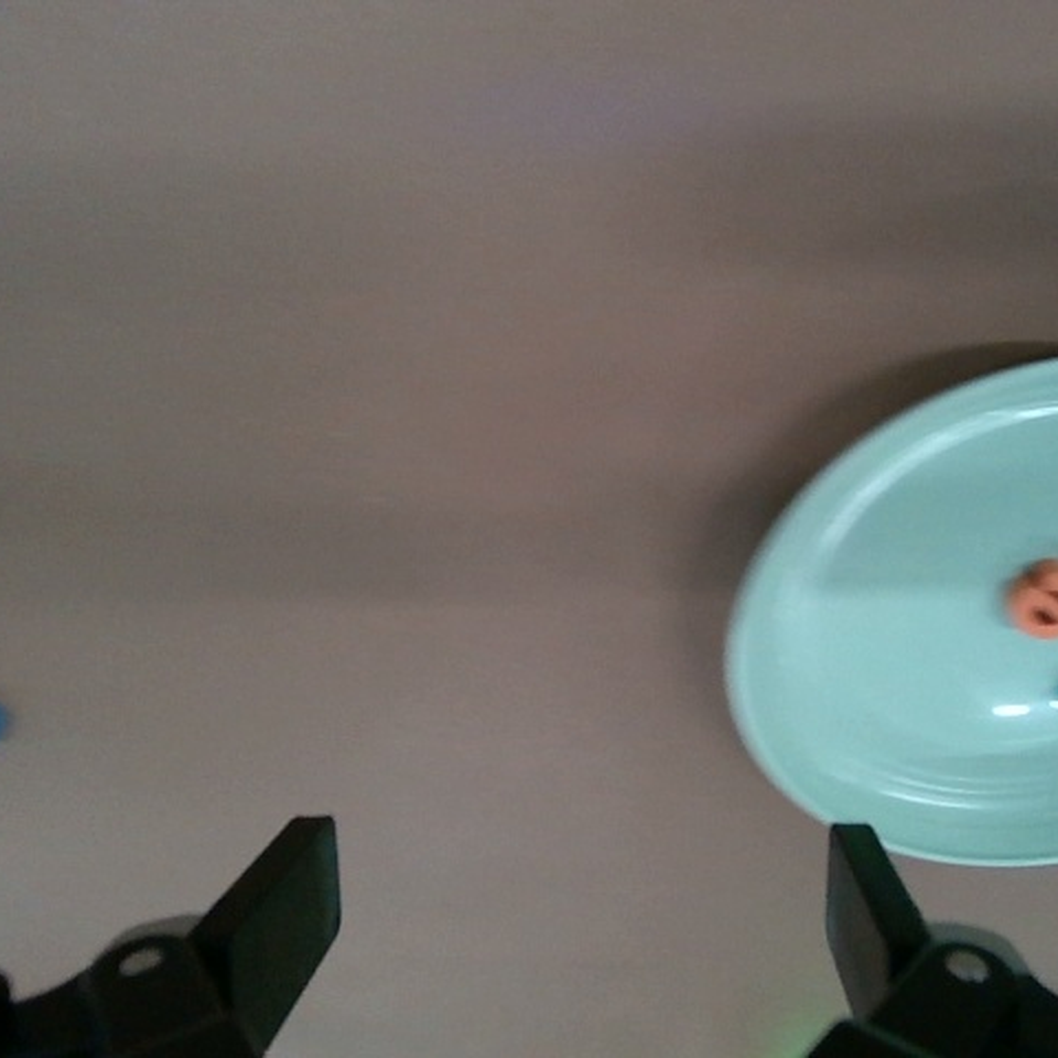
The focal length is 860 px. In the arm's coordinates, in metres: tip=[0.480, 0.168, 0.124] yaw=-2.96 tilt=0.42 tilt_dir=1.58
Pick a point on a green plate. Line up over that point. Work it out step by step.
Green plate: pixel (904, 662)
Going straight down, the gripper lands at: (638, 513)
Offset right in the picture ≈ 0.092 m
Offset up in the picture ≈ -0.053 m
Picture right, in the arm's axes = (cos(yaw), sin(yaw)) = (cos(-2.96), sin(-2.96)) = (-0.984, -0.181)
Picture up, in the arm's axes = (-sin(yaw), cos(yaw)) = (0.181, -0.984)
Move = offset right * picture right + offset up * picture up = 0.092 * (-0.984, -0.181) + (-0.053) * (0.181, -0.984) = (-0.100, 0.035) m
Target = tip + move = (0.480, 0.168) + (-0.100, 0.035) = (0.380, 0.203) m
Distance to move = sqrt((-0.100)^2 + 0.035^2) = 0.106 m
Already lined up (within 0.02 m)? 0.106 >= 0.02, so no
